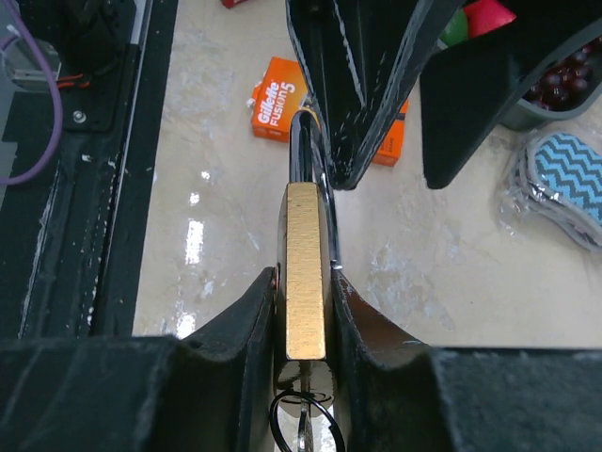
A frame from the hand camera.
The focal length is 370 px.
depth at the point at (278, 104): 17.1 in
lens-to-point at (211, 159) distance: 17.0 in
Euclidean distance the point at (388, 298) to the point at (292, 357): 13.3 in
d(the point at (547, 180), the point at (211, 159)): 14.8 in
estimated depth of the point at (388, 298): 15.8 in
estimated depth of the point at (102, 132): 16.7 in
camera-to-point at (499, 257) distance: 16.7 in
